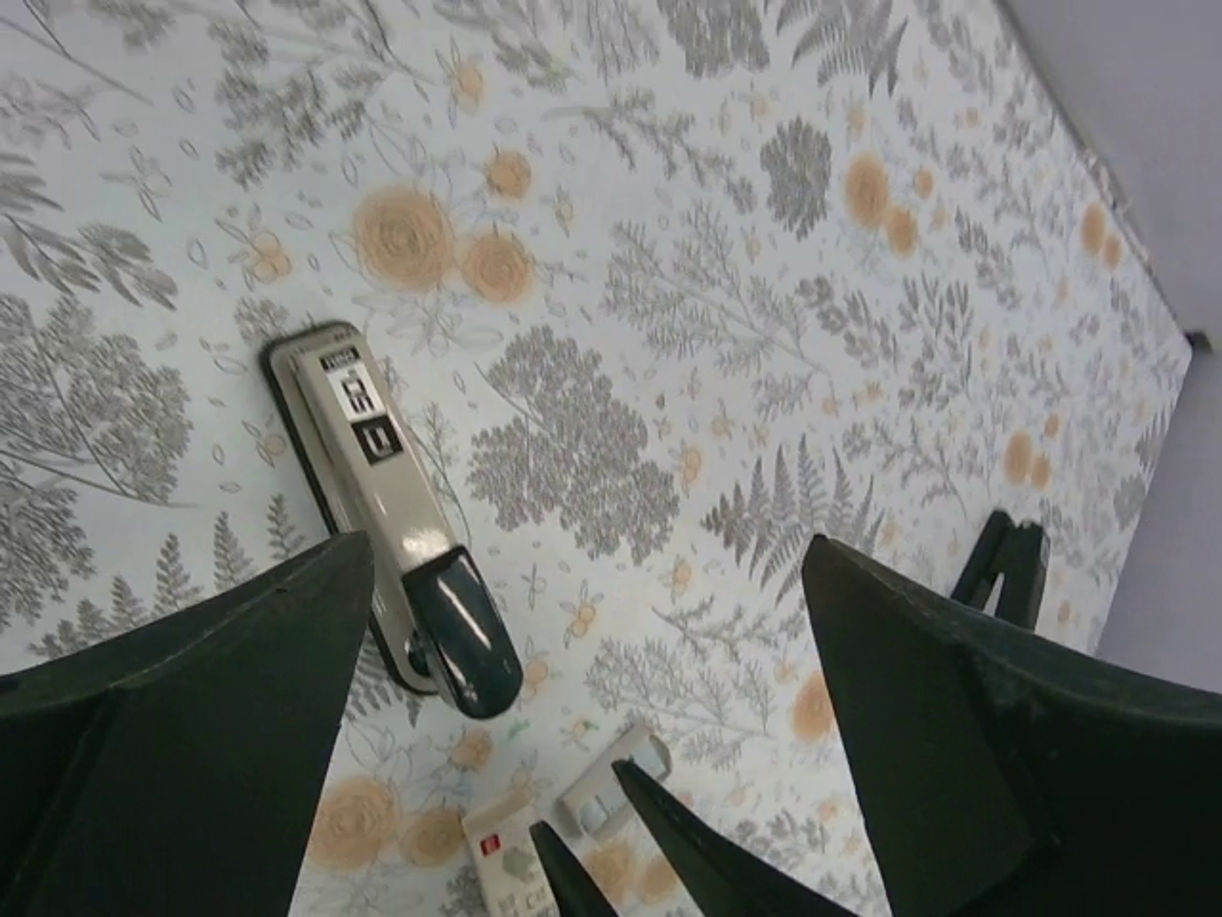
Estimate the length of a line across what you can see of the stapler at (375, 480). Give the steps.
Real size ~ 14.5 cm
Opposite edges: (310, 328), (476, 716)
Apparent size = sqrt((476 - 310)**2 + (716 - 328)**2) = 422 px
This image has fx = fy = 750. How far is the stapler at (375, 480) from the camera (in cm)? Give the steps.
Distance = focal length * real size / apparent size = 750 * 14.5 / 422 = 25.8 cm
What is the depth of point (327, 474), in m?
0.258
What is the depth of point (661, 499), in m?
0.379
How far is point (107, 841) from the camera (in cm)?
7.0
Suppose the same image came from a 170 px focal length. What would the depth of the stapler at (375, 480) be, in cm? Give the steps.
Distance = focal length * real size / apparent size = 170 * 14.5 / 422 = 5.8 cm
